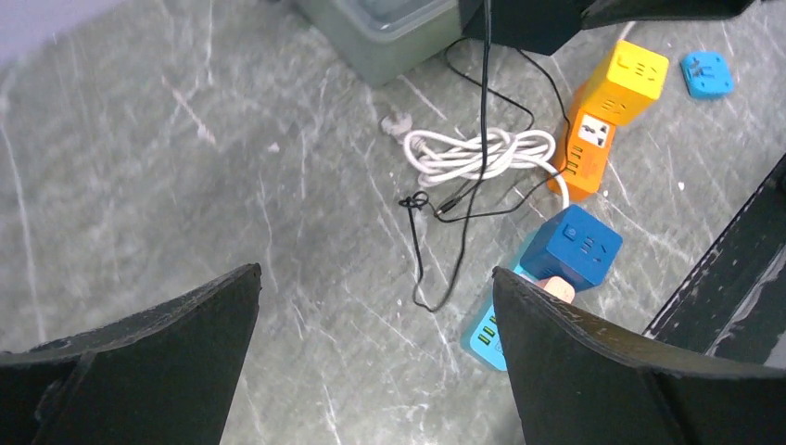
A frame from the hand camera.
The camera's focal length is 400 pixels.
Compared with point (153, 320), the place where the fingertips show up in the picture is higher.
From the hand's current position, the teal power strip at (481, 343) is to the right.
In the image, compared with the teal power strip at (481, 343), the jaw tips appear higher.
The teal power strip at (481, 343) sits 39.2 cm from the camera.
